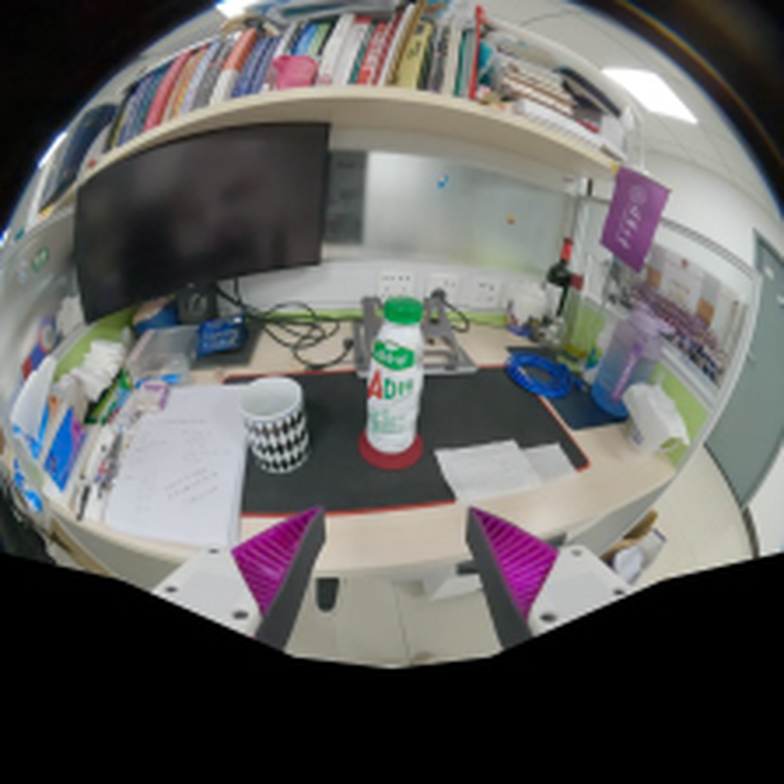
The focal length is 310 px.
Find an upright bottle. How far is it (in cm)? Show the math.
Location: (397, 383)
Endpoints: (368, 374), (421, 377)
Size in pixels = sqrt((421 - 368)^2 + (377 - 374)^2) = 53 px
True size: about 5.9 cm
Depth = focal length * true size / size in pixels = 310 * 5.9 / 53 = 34.5 cm
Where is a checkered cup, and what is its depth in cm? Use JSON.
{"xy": [278, 432], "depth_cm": 32.5}
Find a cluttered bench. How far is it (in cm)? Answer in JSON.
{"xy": [421, 526], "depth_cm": 32.1}
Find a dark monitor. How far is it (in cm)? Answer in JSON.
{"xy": [204, 218], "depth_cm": 41.8}
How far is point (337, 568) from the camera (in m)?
0.272
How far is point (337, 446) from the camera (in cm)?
41.3
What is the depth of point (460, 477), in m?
0.379
